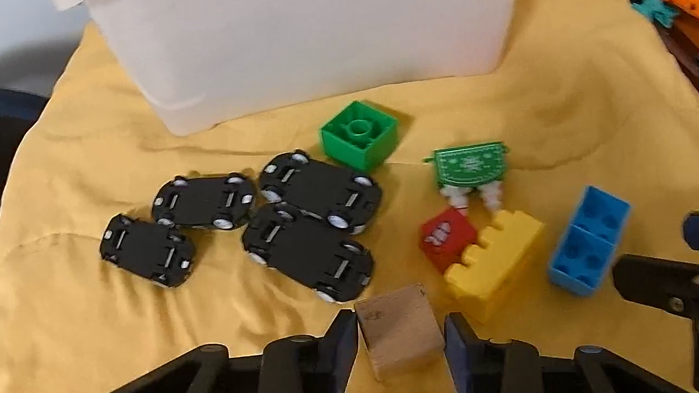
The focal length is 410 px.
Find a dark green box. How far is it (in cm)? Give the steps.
Position in the image: (359, 136)
Edge pixels: (329, 121), (391, 152)
Size in the image = √((391 − 329)² + (152 − 121)²) = 69 px
True size ≈ 3.8 cm
Distance from the camera = focal length × true size ÷ size in the image = 410 × 3.8 ÷ 69 = 22.6 cm
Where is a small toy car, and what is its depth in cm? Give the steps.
Position in the image: (312, 254)
Edge pixels: (293, 279), (324, 224)
Size in the image = √((324 − 293)² + (279 − 224)²) = 63 px
True size ≈ 3.0 cm
Distance from the camera = focal length × true size ÷ size in the image = 410 × 3.0 ÷ 63 = 19.5 cm
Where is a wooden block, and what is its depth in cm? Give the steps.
Position in the image: (398, 326)
Edge pixels: (388, 292), (412, 366)
Size in the image = √((412 − 388)² + (366 − 292)²) = 78 px
True size ≈ 2.9 cm
Distance from the camera = focal length × true size ÷ size in the image = 410 × 2.9 ÷ 78 = 15.2 cm
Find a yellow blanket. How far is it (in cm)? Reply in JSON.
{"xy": [588, 100], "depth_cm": 23.0}
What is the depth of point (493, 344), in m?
0.106
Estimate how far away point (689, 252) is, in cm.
18.7
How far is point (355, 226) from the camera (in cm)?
19.2
